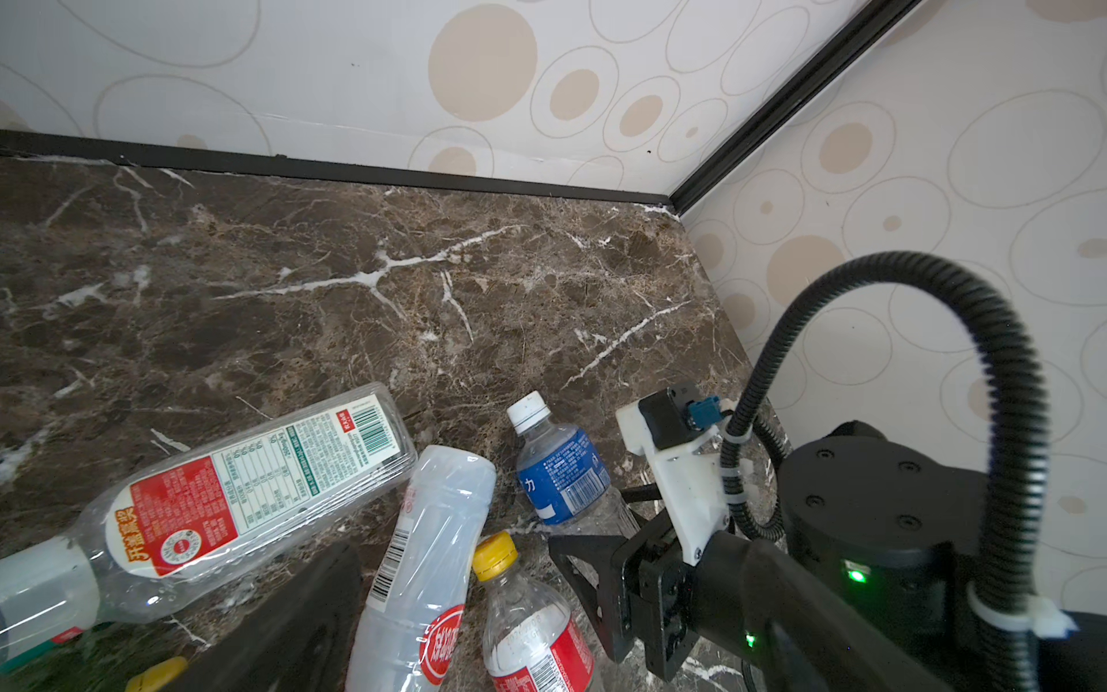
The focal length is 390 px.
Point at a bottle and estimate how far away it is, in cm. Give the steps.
Pixel: (409, 625)
Endpoints: (381, 564), (466, 588)
Size in the image = √((466 - 381)² + (588 - 564)²) = 88 px
Physical size ≈ 5.2 cm
Depth = focal length × physical size / size in the image = 390 × 5.2 / 88 = 23.0 cm
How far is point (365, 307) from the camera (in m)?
0.315
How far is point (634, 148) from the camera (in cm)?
54.2
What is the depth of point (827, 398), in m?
0.575
